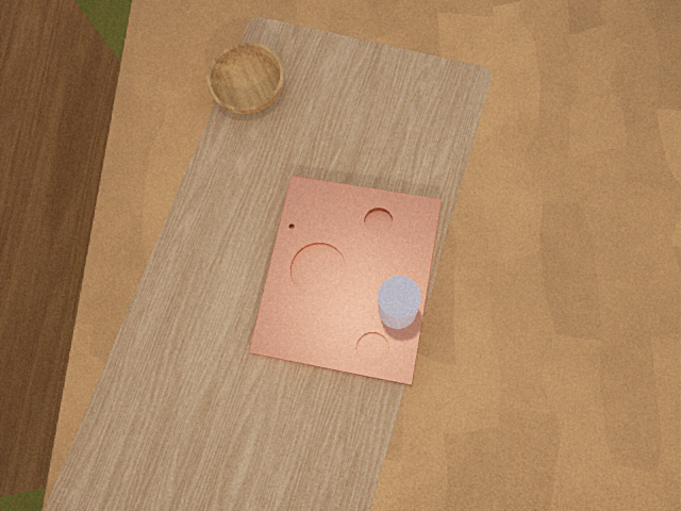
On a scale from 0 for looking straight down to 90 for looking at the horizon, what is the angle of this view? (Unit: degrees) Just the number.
17
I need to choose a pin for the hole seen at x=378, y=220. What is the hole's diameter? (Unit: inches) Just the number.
1.0
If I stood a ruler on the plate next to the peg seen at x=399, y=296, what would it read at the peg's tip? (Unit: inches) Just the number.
2.0
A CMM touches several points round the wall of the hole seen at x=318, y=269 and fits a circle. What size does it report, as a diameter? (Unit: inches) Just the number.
1.8
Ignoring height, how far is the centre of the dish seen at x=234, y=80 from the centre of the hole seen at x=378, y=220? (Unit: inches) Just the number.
7.2
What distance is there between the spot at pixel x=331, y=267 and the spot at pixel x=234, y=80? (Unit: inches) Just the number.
8.1
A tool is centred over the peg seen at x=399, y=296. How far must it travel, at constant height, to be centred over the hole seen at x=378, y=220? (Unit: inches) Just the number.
3.0
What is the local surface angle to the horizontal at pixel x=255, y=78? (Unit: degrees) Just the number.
0
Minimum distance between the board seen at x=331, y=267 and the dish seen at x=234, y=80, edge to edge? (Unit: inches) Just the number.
2.7
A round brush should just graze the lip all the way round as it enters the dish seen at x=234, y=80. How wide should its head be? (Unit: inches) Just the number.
2.6
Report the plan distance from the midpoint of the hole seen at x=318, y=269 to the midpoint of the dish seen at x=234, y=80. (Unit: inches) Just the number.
7.6
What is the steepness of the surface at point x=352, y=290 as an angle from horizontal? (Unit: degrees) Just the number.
0
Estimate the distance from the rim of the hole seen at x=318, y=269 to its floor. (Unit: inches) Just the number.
0.2
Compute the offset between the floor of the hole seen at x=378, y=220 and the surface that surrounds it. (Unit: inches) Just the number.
0.3
